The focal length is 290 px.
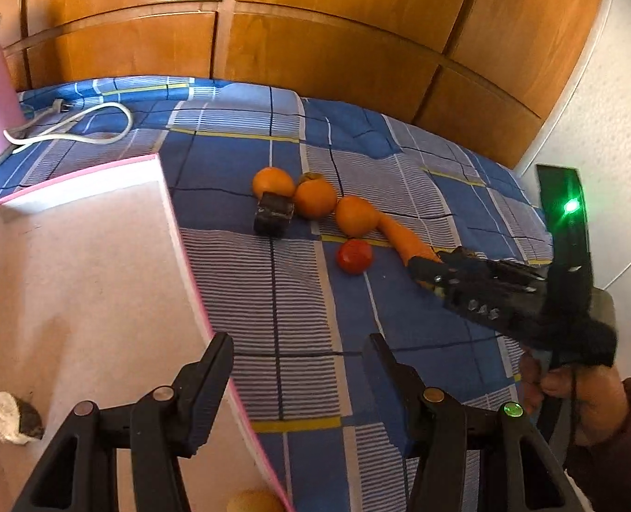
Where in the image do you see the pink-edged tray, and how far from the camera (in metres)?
[114,264], 0.174 metres

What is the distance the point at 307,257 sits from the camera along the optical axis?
0.777 ft

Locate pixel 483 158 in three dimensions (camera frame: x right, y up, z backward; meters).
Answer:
(0.368, 0.212, -0.516)

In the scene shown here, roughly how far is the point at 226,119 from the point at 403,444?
376 mm

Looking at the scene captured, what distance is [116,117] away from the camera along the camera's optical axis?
28.6 centimetres

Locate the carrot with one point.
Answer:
[407, 239]

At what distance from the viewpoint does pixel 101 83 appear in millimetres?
303

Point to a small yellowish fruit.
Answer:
[256, 510]

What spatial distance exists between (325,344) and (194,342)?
0.284 feet

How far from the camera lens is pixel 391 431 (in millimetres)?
72

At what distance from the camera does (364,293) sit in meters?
0.228

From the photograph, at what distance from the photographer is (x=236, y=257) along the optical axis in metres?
0.213

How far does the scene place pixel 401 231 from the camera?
10.47 inches

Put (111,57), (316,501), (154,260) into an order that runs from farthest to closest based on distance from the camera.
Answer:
1. (111,57)
2. (154,260)
3. (316,501)

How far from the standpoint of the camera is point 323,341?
0.621 feet

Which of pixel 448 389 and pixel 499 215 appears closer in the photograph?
pixel 448 389

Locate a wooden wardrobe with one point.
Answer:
(323, 33)

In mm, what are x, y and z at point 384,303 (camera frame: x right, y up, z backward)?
(56, -38, -226)

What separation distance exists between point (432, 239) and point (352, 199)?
0.113 m

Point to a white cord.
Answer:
(82, 126)

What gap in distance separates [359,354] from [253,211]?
15.4 centimetres

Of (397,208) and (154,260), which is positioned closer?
(154,260)
